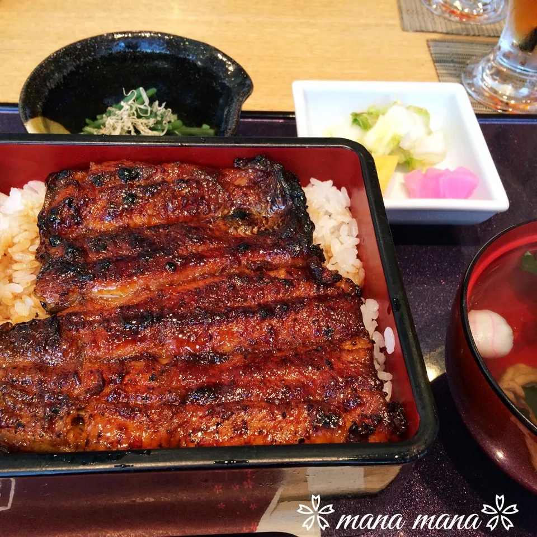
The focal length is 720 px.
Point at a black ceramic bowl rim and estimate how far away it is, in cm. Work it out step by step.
Location: (221, 70)
Opposite edges: (33, 70), (248, 75)
Size in pixels = √((248 − 33)² + (75 − 70)²) = 215 px
True size ≈ 10.4 cm
Depth = focal length × true size ÷ size in pixels = 720 × 10.4 ÷ 215 = 34.8 cm
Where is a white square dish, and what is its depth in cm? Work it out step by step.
Location: (443, 117)
Opposite edges: (297, 80), (507, 201)
Size in pixels = √((507 − 297)² + (201 − 80)²) = 242 px
True size ≈ 12.7 cm
Depth = focal length × true size ÷ size in pixels = 720 × 12.7 ÷ 242 = 37.8 cm
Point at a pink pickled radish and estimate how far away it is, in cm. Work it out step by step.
Location: (441, 183)
Opposite edges: (405, 183), (478, 183)
Size in pixels = 478 − 405 = 73 px
True size ≈ 3.6 cm
Depth = focal length × true size ÷ size in pixels = 720 × 3.6 ÷ 73 = 35.5 cm
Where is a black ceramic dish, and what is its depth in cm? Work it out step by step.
Location: (133, 69)
Opposite edges: (26, 82), (249, 79)
Size in pixels = √((249 − 26)² + (82 − 79)²) = 223 px
True size ≈ 11.2 cm
Depth = focal length × true size ÷ size in pixels = 720 × 11.2 ÷ 223 = 36.2 cm
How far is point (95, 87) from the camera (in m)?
0.37
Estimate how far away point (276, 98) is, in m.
0.41
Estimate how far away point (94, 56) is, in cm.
35.5
